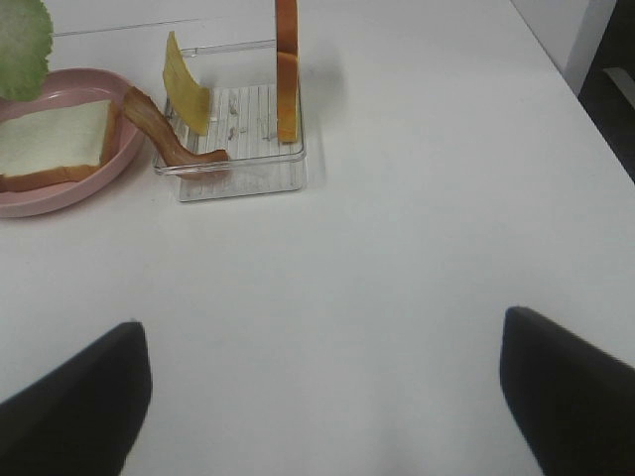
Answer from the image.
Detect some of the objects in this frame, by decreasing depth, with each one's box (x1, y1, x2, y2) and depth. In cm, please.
- pink plate: [0, 68, 143, 217], 57.2 cm
- clear plastic tray: [152, 41, 307, 201], 57.0 cm
- yellow cheese slice: [163, 31, 210, 135], 52.3 cm
- white bread slice: [0, 100, 118, 192], 48.8 cm
- white bread slice: [277, 52, 299, 143], 43.6 cm
- yellow cheese slice: [276, 0, 299, 142], 42.3 cm
- white bread slice: [276, 0, 299, 57], 42.3 cm
- green lettuce leaf: [0, 0, 53, 101], 41.7 cm

